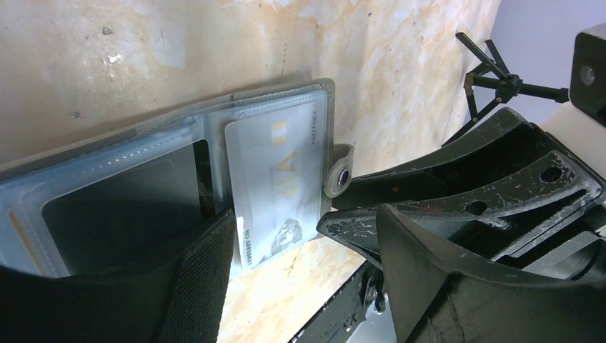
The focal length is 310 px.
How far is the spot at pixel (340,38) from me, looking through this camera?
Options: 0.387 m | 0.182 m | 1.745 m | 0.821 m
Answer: 0.182 m
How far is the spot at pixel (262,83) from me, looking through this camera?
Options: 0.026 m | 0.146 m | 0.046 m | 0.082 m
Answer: 0.146 m
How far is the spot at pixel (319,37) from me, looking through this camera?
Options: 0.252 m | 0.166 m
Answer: 0.166 m
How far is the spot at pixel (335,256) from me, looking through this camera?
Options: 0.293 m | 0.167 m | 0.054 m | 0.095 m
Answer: 0.293 m
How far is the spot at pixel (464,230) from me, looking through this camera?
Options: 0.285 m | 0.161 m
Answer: 0.161 m
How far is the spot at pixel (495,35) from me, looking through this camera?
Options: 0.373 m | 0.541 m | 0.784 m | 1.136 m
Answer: 0.541 m
